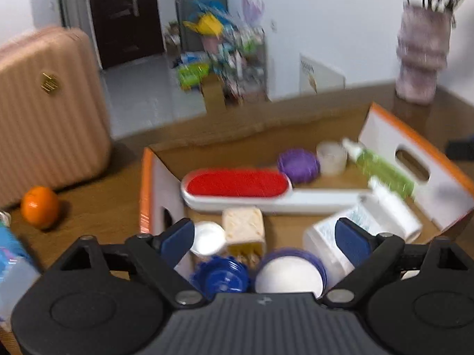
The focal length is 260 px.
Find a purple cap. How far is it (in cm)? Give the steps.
Location: (298, 165)
Edge pixels: (277, 166), (319, 166)
Apparent span = 319 - 277 = 42 px
True span ≈ 5.6 cm
Distance from the camera = focal length * true span / apparent span = 260 * 5.6 / 42 = 34.7 cm
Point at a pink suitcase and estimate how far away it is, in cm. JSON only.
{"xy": [49, 116], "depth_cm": 26.3}
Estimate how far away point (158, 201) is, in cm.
24.7
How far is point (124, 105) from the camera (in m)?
2.492
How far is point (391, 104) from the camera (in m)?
0.542
